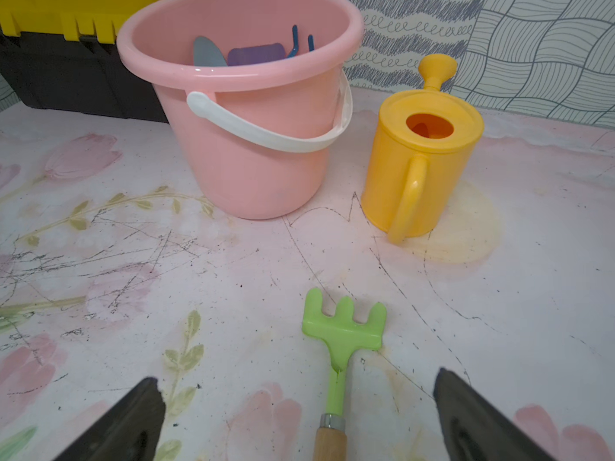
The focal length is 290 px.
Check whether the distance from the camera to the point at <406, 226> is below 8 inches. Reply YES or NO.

NO

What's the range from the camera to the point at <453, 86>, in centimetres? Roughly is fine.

Roughly 54 centimetres from the viewpoint.

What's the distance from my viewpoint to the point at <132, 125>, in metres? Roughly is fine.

Looks like 0.48 metres.

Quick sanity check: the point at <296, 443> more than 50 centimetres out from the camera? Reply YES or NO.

NO

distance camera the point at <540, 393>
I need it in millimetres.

I'd say 249 millimetres.

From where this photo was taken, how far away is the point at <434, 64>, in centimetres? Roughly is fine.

Depth: 34 centimetres.

